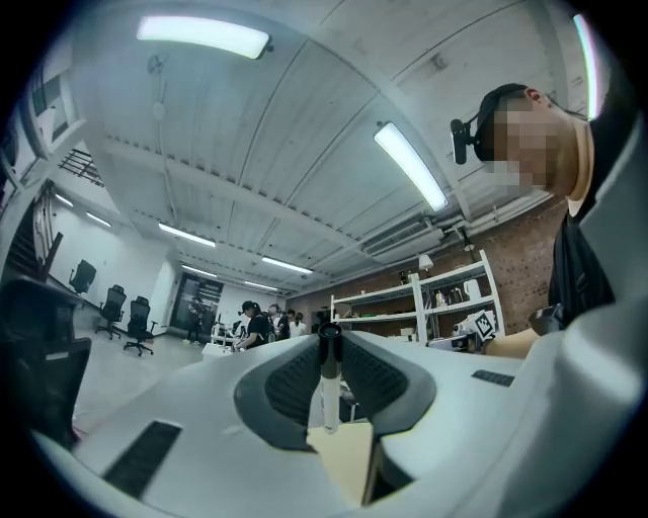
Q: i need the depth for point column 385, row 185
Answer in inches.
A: About 71 inches.
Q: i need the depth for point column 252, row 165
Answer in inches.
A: About 63 inches.
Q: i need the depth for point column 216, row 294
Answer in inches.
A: About 201 inches.
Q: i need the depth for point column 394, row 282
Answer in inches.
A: About 122 inches.
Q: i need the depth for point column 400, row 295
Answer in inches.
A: About 108 inches.
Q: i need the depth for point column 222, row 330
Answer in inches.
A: About 120 inches.
